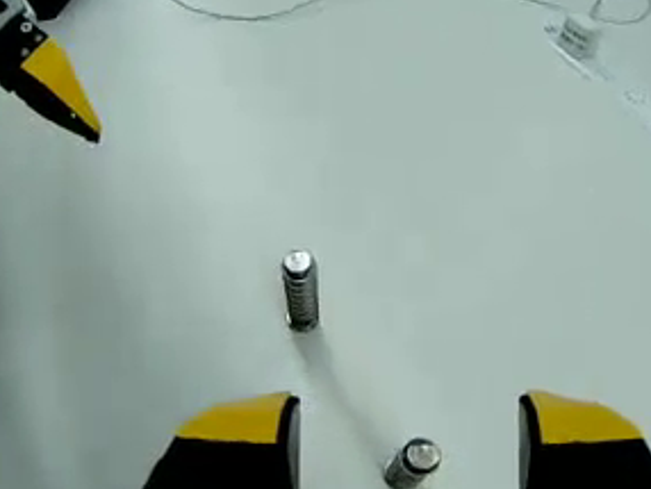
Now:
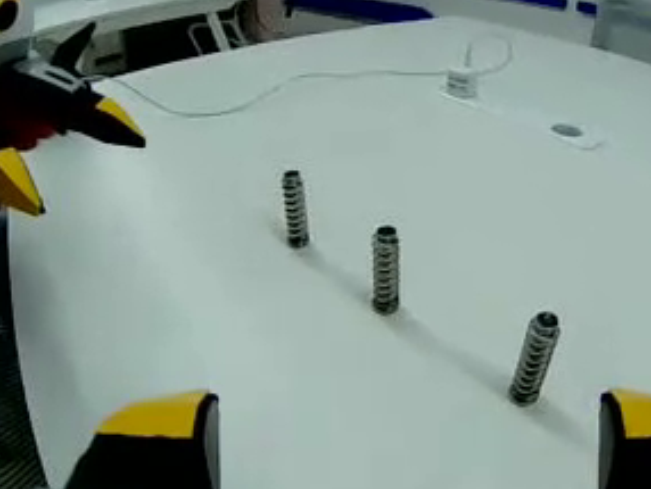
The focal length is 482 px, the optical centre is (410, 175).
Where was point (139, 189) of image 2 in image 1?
[116, 156]
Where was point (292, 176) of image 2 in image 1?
[301, 273]
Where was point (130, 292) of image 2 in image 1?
[76, 365]
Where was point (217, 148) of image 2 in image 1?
[232, 92]
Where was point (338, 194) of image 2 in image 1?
[379, 230]
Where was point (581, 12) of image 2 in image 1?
out of view
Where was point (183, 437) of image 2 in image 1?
on the gripper
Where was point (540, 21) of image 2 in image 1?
out of view
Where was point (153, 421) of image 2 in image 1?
on the gripper
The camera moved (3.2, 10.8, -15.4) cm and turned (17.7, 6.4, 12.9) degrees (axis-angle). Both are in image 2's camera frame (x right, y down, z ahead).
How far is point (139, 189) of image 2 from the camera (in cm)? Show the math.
Match in image 1: (116, 156)
Lens distortion: too large to triangulate
Depth ≈ 40.7 cm
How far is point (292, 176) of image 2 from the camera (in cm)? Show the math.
Match in image 1: (301, 273)
Lens distortion: small
Without the rotation = (301, 273) rotated by (-17.7, -6.4, -12.9) degrees = (272, 483)
Disparity in y = 483 − 176 = 307 px
Pixels from centre = 483 − 175 = 308 px
Depth = (focal length × move down − pixels from centre × move ahead) ÷ disparity = (482 × 10.8 − 308 × (-15.4)) ÷ 307 = (5205.6 − (-4743.2)) ÷ 307 = 9948.8 ÷ 307 = 32.4 cm
